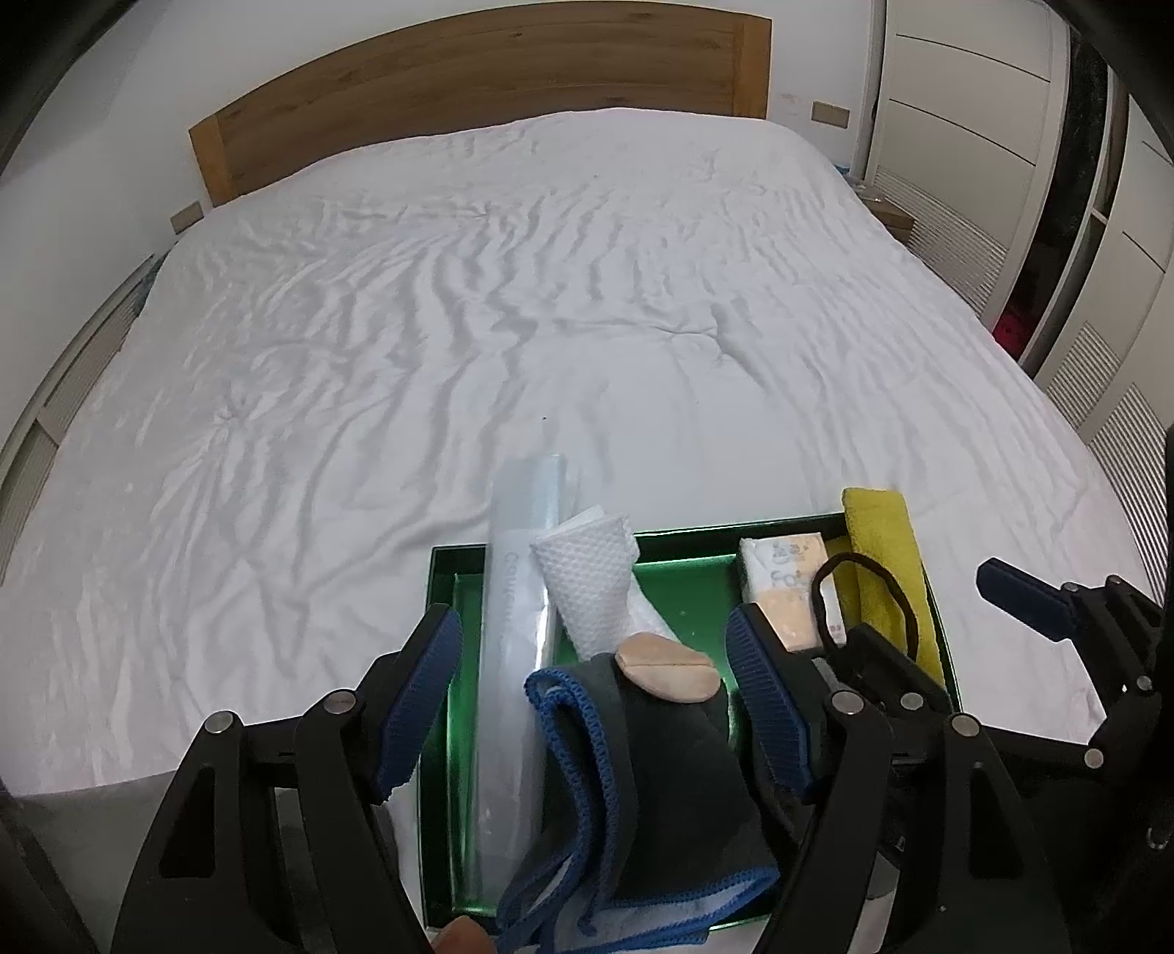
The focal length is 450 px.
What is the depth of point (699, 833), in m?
0.138
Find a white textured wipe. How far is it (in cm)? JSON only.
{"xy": [587, 579], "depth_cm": 21.7}
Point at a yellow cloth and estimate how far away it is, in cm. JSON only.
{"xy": [886, 526], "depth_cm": 22.8}
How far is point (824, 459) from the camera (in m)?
0.303
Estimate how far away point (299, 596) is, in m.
0.249
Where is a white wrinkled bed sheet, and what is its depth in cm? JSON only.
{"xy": [478, 309], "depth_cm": 44.4}
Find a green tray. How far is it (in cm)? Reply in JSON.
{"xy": [676, 569], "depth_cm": 26.7}
